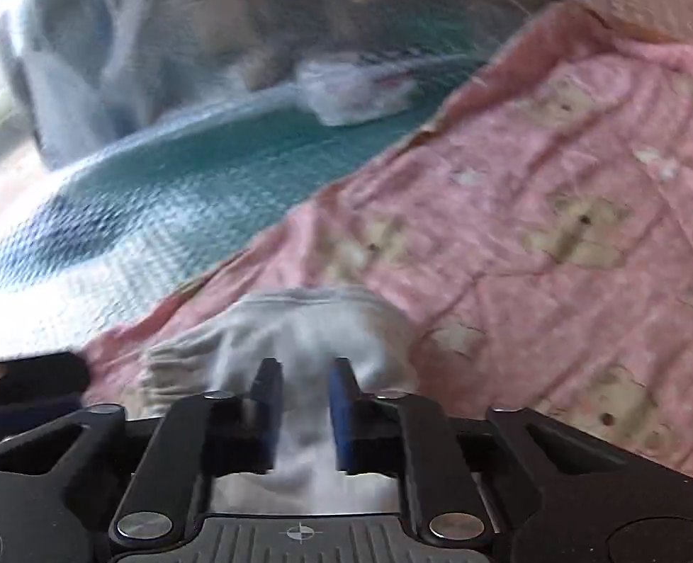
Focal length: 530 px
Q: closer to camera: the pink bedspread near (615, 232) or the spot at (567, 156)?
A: the pink bedspread near (615, 232)
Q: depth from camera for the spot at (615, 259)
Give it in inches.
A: 10.0 in
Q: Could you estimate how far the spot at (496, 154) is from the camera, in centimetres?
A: 34.3 cm
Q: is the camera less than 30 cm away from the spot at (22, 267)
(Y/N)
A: N
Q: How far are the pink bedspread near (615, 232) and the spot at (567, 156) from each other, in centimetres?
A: 7.6 cm
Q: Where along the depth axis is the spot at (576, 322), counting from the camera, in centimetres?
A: 24.0 cm
